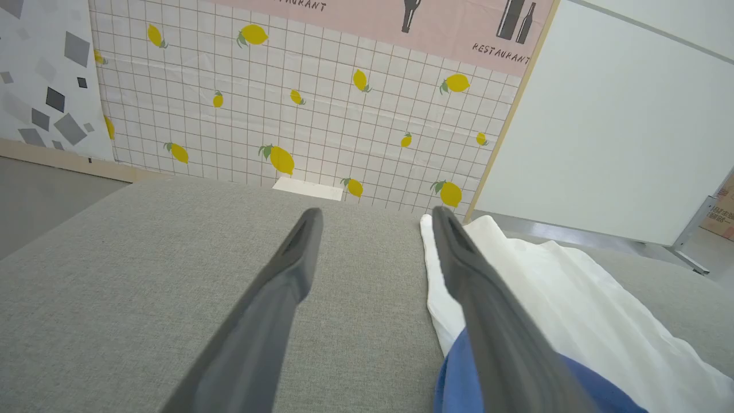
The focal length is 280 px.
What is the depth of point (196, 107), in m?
0.864
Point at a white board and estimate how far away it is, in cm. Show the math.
Location: (612, 162)
Opposite edges: (586, 229), (663, 37)
Apparent span = √((663 − 586)² + (229 − 37)²) = 207 px
Physical span ≈ 77.4 cm
Depth = focal length × physical span / apparent span = 280 × 77.4 / 207 = 104.7 cm
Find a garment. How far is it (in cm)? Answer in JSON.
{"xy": [457, 397], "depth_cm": 17.2}
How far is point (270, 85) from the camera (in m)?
0.829
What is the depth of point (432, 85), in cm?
82.3
